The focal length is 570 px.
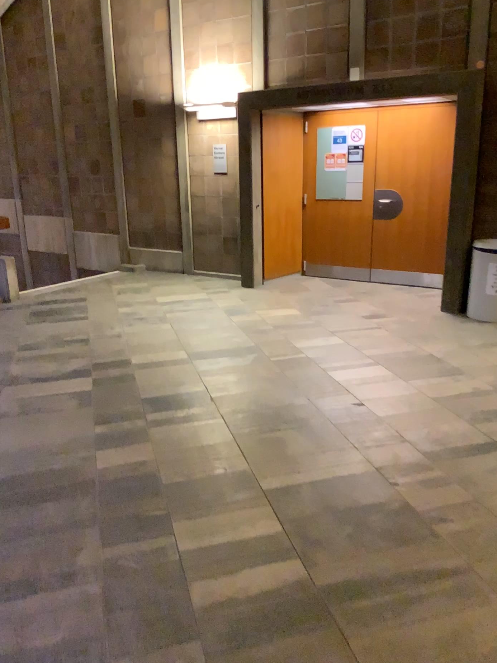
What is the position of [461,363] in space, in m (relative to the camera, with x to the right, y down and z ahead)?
(1.62, 0.24, 4.36)

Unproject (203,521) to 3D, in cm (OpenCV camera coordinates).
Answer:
(-20, 82, 248)

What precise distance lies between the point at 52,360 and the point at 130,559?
259cm

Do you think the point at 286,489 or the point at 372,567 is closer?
the point at 372,567

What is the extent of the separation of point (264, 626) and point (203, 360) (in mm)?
2625

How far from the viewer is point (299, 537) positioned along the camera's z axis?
93.4 inches

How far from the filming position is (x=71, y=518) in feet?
8.23

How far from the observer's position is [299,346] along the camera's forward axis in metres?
4.72

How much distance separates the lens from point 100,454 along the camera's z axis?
305 centimetres

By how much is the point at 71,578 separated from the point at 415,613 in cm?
125

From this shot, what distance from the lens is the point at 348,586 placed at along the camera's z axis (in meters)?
2.10

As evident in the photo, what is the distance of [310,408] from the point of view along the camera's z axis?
11.7 ft

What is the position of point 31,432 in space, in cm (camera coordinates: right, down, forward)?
(-127, 59, 333)

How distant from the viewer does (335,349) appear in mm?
4672

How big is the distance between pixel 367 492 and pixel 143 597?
1.14m

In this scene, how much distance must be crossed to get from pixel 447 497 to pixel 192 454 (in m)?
1.28

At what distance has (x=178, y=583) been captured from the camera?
2.12 metres

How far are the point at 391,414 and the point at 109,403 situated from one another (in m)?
1.78

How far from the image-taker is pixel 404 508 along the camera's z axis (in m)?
2.56
